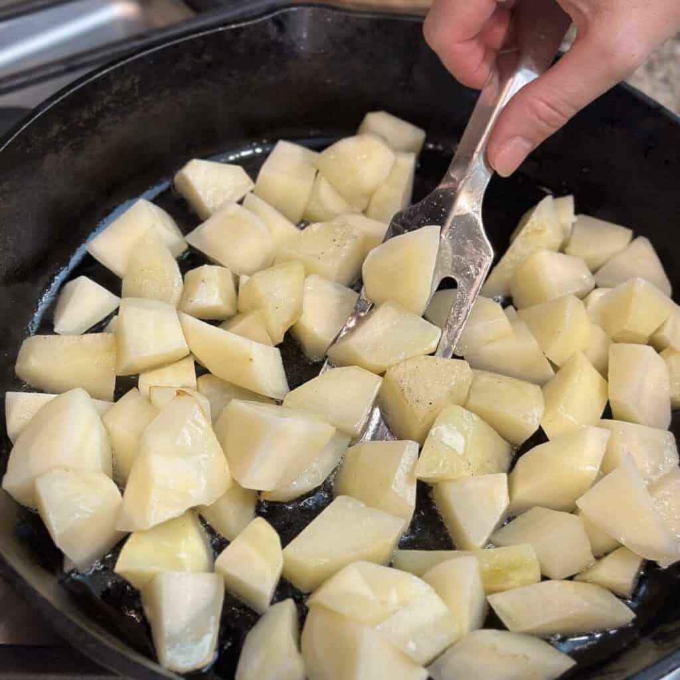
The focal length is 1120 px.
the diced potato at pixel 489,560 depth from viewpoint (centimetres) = 31
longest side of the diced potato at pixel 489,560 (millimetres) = 41
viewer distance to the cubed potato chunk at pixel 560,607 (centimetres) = 31
